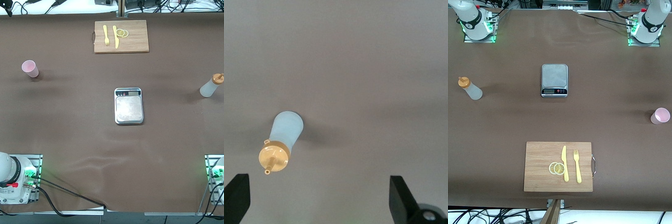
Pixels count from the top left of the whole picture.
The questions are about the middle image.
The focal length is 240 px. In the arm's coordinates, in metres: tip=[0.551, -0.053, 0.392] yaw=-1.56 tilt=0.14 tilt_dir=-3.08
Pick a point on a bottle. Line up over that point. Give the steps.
Bottle: at (283, 142)
Where the gripper would land: (329, 76)
Offset right in the image ≈ -0.086 m
Offset up in the image ≈ -0.099 m
Image right, in the arm's axes = (cos(yaw), sin(yaw)) = (cos(-1.56), sin(-1.56)) = (0.011, -1.000)
Image up, in the arm's axes = (-sin(yaw), cos(yaw)) = (1.000, 0.011)
Move = offset right * image right + offset up * image up = -0.086 * (0.011, -1.000) + (-0.099) * (1.000, 0.011) = (-0.100, 0.085) m
Target = tip + move = (0.551, -0.053) + (-0.100, 0.085) = (0.451, 0.032) m
Distance to move = sqrt((-0.100)^2 + 0.085^2) = 0.131 m
Lined up already (within 0.02 m)? 0.131 >= 0.02, so no
